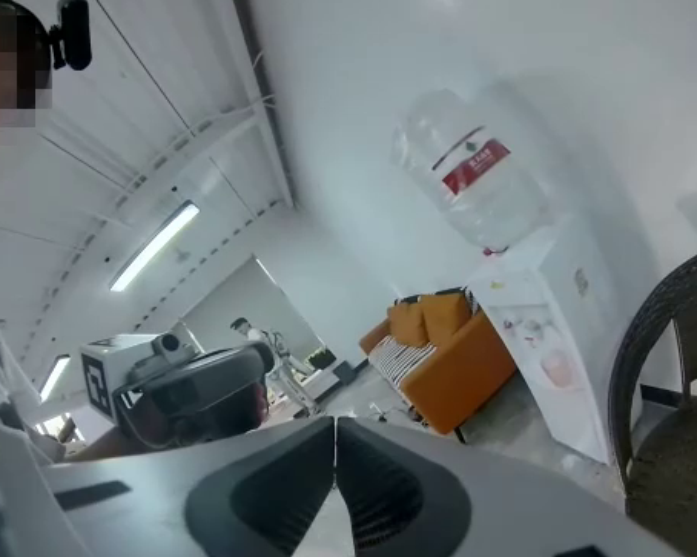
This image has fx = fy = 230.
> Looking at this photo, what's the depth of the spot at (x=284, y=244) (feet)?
11.1 feet
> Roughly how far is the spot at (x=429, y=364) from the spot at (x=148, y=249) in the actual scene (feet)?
7.8 feet
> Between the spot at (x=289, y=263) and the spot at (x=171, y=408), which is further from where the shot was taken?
The spot at (x=289, y=263)
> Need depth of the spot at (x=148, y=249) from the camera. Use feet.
5.5 feet
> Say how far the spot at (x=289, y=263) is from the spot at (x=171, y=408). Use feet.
10.8 feet
